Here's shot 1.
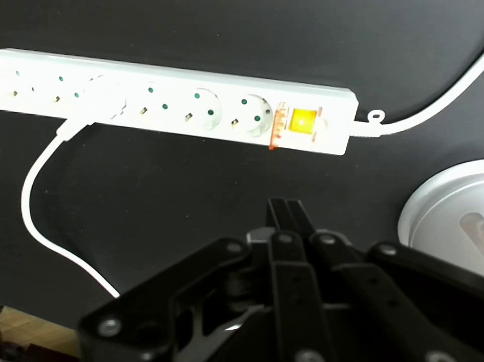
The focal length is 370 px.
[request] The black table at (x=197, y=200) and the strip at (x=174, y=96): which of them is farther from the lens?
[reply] the black table
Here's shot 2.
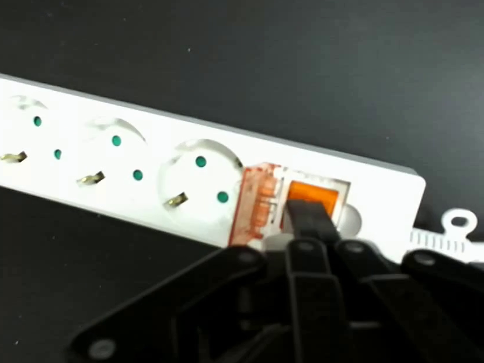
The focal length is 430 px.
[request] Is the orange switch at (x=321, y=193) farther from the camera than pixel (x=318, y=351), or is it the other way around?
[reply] the orange switch at (x=321, y=193)
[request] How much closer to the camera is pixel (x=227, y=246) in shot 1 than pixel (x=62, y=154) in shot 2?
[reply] 77 millimetres
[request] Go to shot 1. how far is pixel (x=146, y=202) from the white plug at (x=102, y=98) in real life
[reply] 139 millimetres
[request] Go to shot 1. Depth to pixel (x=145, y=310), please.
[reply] 90 millimetres
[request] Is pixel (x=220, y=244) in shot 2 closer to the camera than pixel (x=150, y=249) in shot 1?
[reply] yes
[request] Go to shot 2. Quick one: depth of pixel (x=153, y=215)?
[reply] 192 millimetres
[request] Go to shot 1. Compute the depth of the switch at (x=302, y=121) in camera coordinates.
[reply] 308 millimetres
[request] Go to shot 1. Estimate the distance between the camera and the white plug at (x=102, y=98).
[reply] 309 millimetres
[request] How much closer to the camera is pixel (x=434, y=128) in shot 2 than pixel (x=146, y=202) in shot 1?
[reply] 209 millimetres
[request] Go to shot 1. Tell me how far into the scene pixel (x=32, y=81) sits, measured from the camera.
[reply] 327 millimetres
